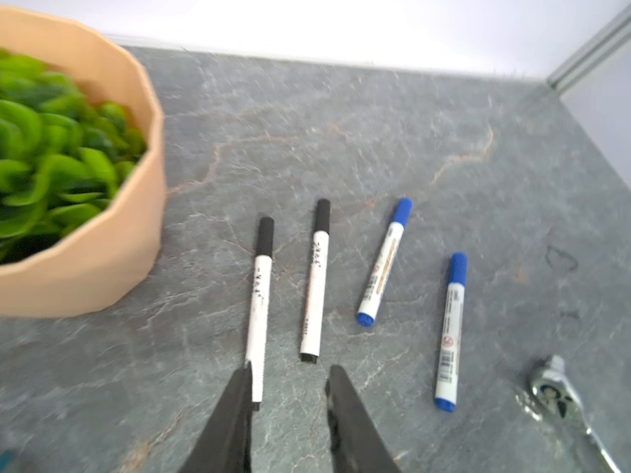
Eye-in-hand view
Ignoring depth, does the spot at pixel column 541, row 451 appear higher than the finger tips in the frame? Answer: no
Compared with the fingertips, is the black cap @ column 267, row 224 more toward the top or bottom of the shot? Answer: top
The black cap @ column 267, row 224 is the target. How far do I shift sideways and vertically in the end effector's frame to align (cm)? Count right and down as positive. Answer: -1.1, 2.5
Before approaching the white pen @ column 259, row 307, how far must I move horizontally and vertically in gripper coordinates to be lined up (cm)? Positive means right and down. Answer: -1.6, 6.3
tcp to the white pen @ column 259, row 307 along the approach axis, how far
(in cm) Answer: 10.6
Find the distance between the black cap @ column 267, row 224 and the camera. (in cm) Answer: 25.0
